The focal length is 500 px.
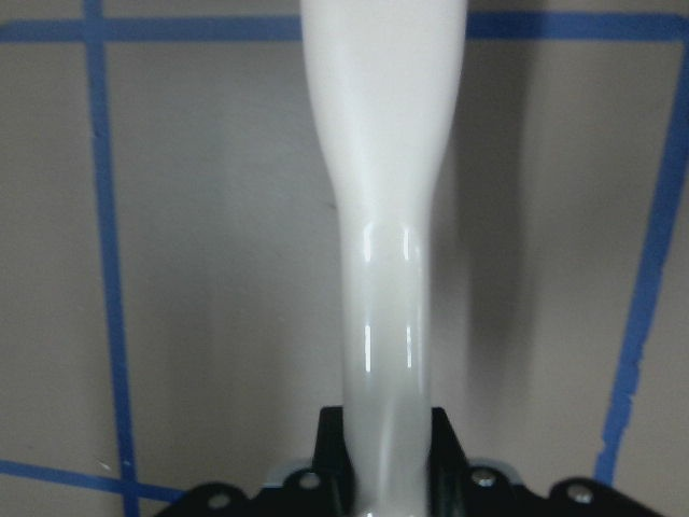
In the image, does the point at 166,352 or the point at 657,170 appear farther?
the point at 166,352

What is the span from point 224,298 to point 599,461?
0.188 meters

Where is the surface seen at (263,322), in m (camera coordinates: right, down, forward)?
(-0.039, 0.030, 0.239)

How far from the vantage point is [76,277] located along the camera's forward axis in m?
0.250

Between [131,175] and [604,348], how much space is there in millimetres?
224

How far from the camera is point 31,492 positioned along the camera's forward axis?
0.295 m

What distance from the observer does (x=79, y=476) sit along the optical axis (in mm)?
285

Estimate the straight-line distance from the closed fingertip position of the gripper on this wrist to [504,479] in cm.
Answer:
5.4

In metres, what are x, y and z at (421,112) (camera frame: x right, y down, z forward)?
(0.019, -0.036, 0.123)

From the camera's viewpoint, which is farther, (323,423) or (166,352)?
(166,352)

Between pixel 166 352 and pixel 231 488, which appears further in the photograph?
pixel 166 352

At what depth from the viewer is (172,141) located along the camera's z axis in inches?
8.78

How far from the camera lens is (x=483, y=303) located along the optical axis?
0.217 m

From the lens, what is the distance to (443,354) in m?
0.227

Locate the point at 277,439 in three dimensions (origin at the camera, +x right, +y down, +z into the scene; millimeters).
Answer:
(-35, 92, 255)

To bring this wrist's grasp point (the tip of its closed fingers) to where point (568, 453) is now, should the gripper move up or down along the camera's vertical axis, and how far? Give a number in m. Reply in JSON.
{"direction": "down", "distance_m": 0.031}

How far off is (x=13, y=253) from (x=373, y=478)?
0.732 ft

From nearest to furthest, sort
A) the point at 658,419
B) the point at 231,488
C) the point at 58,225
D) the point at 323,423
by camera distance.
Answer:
the point at 231,488, the point at 323,423, the point at 658,419, the point at 58,225

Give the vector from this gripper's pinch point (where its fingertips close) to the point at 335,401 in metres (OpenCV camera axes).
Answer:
(-0.017, 0.011, 0.083)

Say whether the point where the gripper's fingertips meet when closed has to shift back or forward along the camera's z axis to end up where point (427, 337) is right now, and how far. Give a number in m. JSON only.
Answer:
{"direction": "back", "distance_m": 0.027}

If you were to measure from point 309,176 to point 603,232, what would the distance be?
123mm

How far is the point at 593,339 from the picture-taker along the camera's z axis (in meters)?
0.212

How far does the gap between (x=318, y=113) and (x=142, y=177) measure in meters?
0.132

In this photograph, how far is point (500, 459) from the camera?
0.771 feet

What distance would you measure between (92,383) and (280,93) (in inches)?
7.20

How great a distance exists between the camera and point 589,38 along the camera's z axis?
0.605 ft

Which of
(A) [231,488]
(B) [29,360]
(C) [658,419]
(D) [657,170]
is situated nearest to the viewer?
(A) [231,488]
